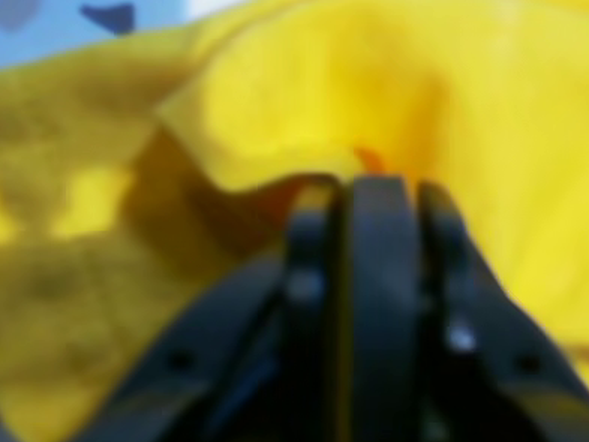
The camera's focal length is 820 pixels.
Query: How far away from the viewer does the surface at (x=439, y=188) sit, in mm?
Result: approximately 113 mm
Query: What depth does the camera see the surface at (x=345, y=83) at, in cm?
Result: approximately 12.2 cm
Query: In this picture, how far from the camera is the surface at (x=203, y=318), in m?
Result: approximately 0.097 m
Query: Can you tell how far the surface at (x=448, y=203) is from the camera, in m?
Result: approximately 0.108 m
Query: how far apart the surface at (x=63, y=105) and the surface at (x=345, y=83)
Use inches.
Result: approximately 1.7 in
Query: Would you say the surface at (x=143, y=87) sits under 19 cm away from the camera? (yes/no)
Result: yes
